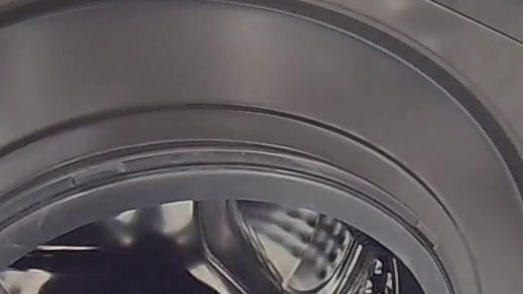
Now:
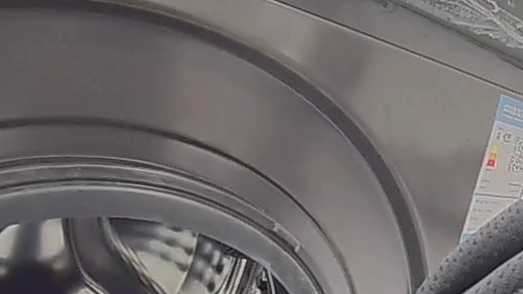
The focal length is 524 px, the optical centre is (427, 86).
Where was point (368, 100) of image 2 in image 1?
[517, 107]
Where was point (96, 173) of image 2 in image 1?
[259, 159]
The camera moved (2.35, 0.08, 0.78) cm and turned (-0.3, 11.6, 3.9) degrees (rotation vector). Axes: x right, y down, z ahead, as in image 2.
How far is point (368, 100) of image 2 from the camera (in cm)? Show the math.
In image 1: (517, 107)
Lens distortion: small
Without the rotation = (517, 107) rotated by (0.3, -11.6, -3.9) degrees = (411, 101)
Parallax in x = 411 - 368 = 43 px
Pixels from centre = 411 - 427 = -16 px
Depth = (focal length * move right - pixels from centre * move ahead) / parallax = (524 * 2.35 - (-16) * 0.78) / 43 = (1231.4 - (-12.48)) / 43 = 1243.88 / 43 = 28.9 cm
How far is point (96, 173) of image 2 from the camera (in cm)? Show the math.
In image 1: (259, 159)
Lens distortion: too large to triangulate
Estimated depth ~ 19.2 cm
